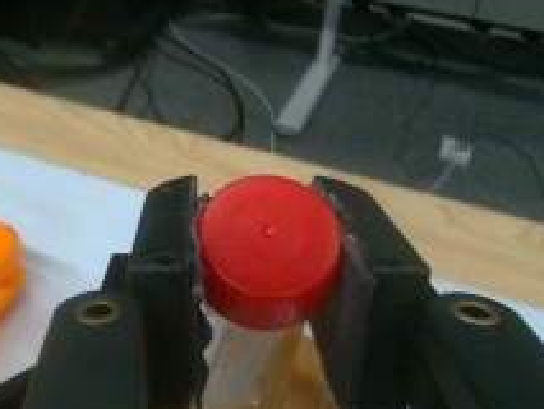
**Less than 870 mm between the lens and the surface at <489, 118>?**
no

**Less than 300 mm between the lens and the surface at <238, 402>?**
yes

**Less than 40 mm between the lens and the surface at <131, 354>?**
no

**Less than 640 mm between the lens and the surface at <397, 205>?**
yes

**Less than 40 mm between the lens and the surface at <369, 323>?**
no

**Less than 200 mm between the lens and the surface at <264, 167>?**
no

